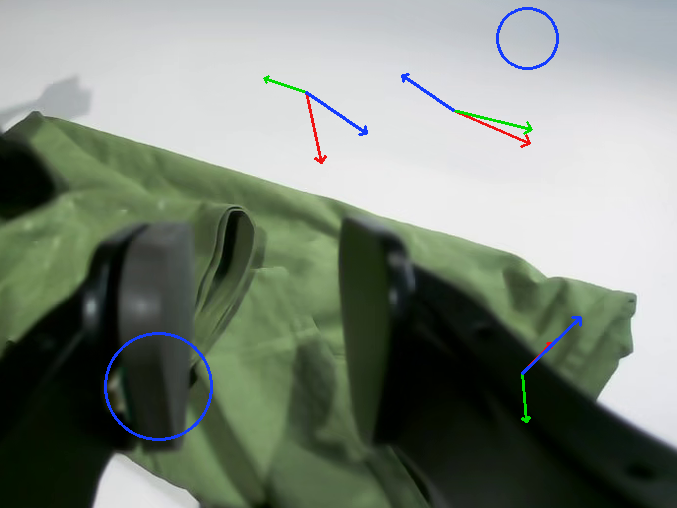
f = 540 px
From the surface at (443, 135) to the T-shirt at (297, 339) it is 7.0 inches.
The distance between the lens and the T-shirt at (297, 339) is 11.9 inches.
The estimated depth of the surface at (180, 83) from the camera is 15.5 inches.
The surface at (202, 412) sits 11.2 inches from the camera.
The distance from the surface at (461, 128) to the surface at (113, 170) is 9.4 inches.
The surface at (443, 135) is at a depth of 15.1 inches.
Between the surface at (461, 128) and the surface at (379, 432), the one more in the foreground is the surface at (379, 432).
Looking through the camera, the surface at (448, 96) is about 15.7 inches away.
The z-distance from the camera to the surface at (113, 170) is 14.1 inches.
